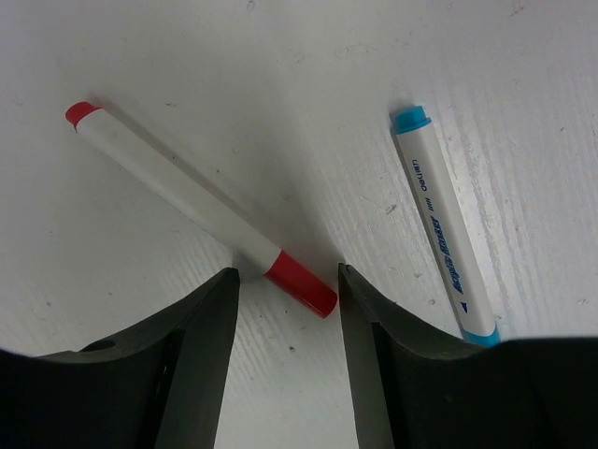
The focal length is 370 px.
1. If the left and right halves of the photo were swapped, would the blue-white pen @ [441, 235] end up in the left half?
Yes.
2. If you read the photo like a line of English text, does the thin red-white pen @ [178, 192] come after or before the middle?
Before.
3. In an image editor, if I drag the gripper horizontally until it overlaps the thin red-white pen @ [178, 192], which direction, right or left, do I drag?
Left.
